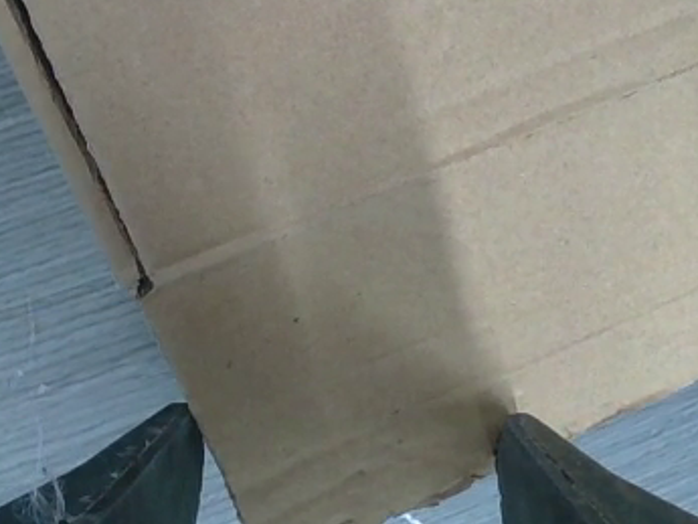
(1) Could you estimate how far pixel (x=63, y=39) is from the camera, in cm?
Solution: 11.4cm
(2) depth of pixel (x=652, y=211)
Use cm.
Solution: 14.3cm
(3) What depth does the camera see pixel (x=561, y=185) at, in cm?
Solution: 13.8cm
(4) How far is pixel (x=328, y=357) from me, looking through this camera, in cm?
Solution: 13.4cm
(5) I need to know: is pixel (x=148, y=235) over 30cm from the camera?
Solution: No
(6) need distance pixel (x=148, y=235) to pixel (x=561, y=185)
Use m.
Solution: 0.070m
